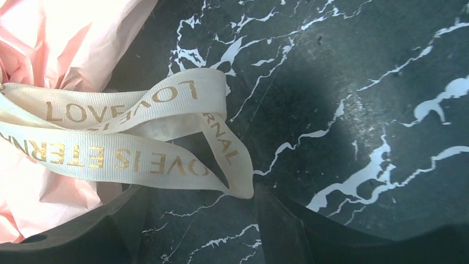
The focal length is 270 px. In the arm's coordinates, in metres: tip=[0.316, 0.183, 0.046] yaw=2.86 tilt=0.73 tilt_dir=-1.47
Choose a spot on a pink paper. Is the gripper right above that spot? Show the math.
Pink paper: at (56, 41)
Spot straight below the gripper: (205, 183)
Error right in the picture ≈ -0.068 m
Error up in the picture ≈ 0.076 m
Picture right, in the arm's axes = (cos(yaw), sin(yaw)) = (cos(2.86), sin(2.86)) = (-0.961, 0.278)
Picture up, in the arm's axes = (-sin(yaw), cos(yaw)) = (-0.278, -0.961)
Move = error right · picture right + error up · picture up = -0.068 · (-0.961, 0.278) + 0.076 · (-0.278, -0.961) = (0.044, -0.092) m
Goal = tip + move = (0.316, 0.183) + (0.044, -0.092) = (0.360, 0.091) m
Distance to move = √(0.044² + (-0.092)²) = 0.102 m
Lined up (within 0.02 m)? 0.102 ≥ 0.02, so no
